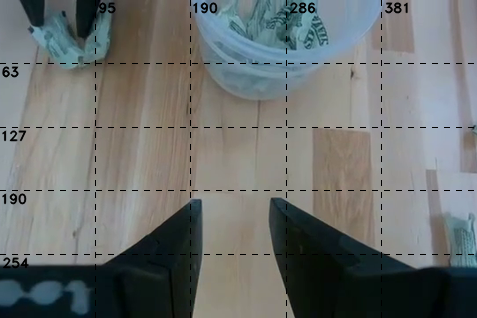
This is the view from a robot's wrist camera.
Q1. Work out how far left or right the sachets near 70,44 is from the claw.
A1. left: 114 mm

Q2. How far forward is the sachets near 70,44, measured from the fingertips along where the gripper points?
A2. 126 mm

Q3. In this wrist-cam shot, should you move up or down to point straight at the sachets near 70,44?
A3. up

